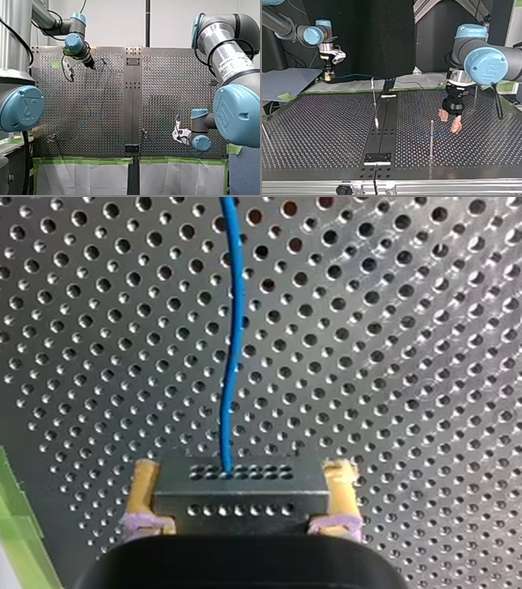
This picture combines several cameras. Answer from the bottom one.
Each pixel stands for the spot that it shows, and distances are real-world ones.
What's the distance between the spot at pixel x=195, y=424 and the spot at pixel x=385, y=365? 13.9 centimeters.
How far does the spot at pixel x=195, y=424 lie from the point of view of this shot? 35.6 centimeters.
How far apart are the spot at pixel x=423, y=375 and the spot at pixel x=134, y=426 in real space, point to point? 20.3 centimeters.
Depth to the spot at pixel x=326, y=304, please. 30.7 centimeters.
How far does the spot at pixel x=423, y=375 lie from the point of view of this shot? 33.0 centimeters.
